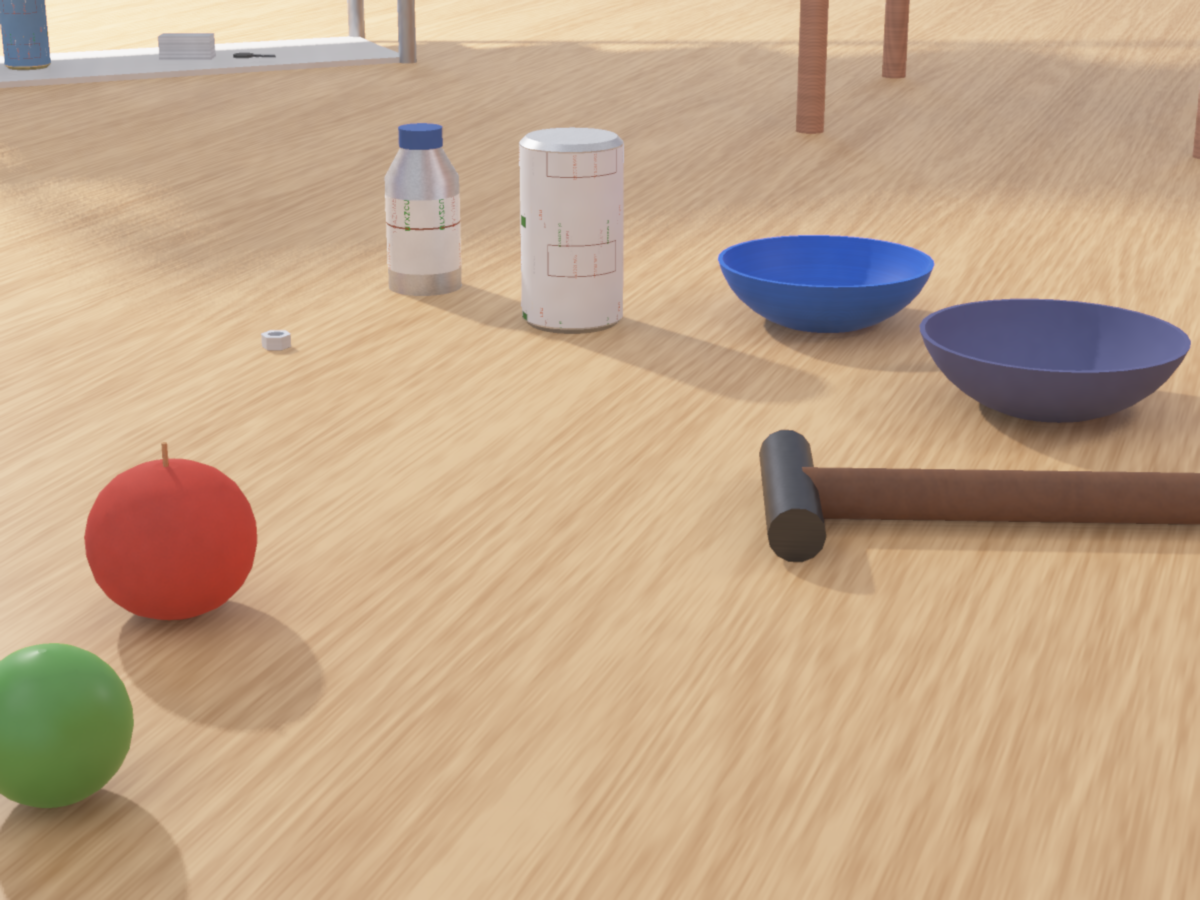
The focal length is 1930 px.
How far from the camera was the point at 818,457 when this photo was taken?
1.015 m

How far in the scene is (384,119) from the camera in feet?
6.494

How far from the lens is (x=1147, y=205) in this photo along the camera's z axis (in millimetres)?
1594

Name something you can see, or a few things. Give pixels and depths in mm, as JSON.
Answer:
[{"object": "bottle", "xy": [423, 215], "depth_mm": 1304}, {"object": "ball", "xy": [60, 725], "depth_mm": 646}]

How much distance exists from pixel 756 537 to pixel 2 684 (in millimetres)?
380

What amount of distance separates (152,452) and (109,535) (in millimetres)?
237

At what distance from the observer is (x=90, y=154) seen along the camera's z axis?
180.2 centimetres

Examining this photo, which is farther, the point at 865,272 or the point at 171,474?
the point at 865,272

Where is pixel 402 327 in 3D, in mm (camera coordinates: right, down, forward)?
(-128, -79, 1249)

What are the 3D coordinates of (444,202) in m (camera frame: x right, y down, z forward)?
(-0.105, -0.168, 1.307)

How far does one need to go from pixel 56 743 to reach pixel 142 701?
10.5 cm

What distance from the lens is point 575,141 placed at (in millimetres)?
1203

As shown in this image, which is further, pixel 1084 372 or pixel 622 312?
pixel 622 312

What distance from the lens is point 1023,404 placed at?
104.4cm

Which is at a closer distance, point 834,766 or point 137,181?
point 834,766

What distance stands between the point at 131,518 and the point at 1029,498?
1.358ft

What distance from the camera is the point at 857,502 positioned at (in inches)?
36.06

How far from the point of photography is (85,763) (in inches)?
25.69
